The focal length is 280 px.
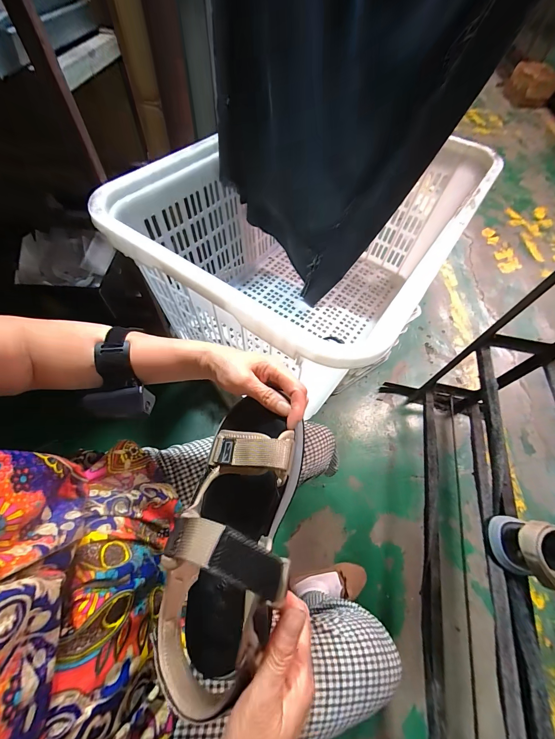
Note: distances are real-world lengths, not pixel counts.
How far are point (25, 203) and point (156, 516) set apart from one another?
2.717ft

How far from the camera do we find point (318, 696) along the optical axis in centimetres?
33.4

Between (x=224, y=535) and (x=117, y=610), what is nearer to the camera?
(x=224, y=535)

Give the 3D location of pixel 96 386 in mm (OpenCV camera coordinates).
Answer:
(-210, 20, 326)

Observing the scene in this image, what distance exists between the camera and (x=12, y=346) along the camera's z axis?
0.280 m

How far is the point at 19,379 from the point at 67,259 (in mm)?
696

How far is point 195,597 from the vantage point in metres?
0.286

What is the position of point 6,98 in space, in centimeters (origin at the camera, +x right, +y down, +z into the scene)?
(-40.3, -40.4, 41.8)

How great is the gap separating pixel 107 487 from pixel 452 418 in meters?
1.135

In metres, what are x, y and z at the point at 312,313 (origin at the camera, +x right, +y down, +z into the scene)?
(0.112, -0.182, 0.903)

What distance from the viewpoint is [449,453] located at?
1.002 meters

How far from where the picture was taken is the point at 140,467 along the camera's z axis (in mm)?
409

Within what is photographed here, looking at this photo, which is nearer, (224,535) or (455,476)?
(224,535)

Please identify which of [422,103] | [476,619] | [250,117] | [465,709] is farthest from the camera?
[476,619]

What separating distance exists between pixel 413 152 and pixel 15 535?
2.501 feet

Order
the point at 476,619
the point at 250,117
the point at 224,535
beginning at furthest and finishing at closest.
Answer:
the point at 476,619 > the point at 250,117 > the point at 224,535

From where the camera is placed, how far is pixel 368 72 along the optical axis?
48.4 cm

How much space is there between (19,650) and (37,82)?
668 mm

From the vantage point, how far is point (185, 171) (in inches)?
23.26

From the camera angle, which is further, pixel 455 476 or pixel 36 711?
pixel 455 476

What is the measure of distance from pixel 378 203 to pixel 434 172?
32.0 centimetres

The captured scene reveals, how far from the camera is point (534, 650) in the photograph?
0.459 metres

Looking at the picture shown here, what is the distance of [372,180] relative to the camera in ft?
1.906
